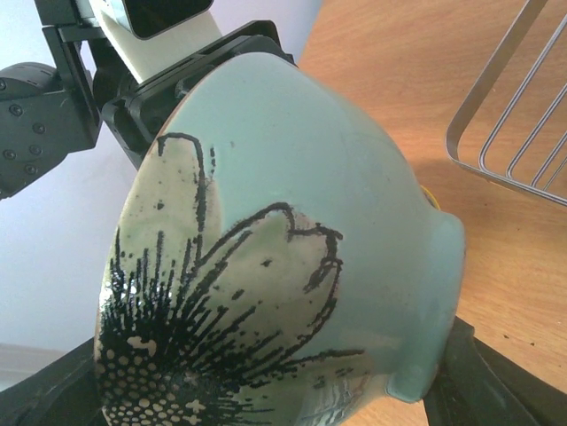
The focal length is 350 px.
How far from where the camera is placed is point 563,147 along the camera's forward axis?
25.9 cm

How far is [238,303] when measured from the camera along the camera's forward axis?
63 millimetres

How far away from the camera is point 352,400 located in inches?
3.08

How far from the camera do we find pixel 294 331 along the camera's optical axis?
67 millimetres

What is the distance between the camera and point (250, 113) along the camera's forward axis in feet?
0.23

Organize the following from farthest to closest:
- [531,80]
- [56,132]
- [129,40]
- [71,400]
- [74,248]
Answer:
[74,248]
[531,80]
[56,132]
[129,40]
[71,400]

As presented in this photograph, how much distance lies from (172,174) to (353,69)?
51.4 centimetres

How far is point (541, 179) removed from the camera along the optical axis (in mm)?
263

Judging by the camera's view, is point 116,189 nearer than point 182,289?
No

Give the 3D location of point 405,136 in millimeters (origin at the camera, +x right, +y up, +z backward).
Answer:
(141, 84, -392)

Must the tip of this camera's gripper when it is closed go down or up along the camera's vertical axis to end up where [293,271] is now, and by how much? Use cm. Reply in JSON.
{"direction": "up", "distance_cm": 2.2}

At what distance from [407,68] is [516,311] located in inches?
12.00

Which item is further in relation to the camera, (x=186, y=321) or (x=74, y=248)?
(x=74, y=248)

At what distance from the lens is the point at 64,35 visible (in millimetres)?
192

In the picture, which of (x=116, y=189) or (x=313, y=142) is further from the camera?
(x=116, y=189)

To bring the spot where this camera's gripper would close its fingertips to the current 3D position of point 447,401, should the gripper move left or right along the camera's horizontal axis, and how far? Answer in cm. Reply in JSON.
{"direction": "right", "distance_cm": 3.7}

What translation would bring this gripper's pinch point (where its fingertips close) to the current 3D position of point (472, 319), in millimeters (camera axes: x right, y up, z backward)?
(149, -51, -174)

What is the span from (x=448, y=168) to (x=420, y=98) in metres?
0.10

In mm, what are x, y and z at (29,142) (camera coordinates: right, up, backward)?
(-147, 40, -202)

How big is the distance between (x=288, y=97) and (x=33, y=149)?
7.78 inches

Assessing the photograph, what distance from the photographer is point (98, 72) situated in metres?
0.22

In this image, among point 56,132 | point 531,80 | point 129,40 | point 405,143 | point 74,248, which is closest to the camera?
point 129,40

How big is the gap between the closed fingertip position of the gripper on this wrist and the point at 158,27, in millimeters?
136

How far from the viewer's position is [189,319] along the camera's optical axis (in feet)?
0.20

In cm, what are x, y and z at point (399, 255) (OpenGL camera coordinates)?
(2.6, -1.0, -7.5)

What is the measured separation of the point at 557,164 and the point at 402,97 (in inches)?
7.81

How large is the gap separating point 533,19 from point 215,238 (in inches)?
15.30
